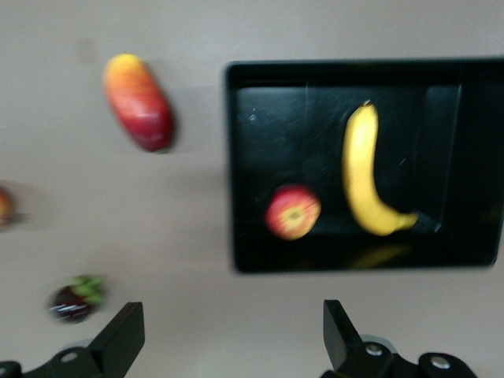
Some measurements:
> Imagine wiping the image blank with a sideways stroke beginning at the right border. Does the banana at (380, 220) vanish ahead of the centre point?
Yes.
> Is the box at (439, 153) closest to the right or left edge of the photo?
Right.
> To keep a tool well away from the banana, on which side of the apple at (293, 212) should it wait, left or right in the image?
Left.
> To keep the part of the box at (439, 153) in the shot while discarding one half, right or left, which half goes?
Left.
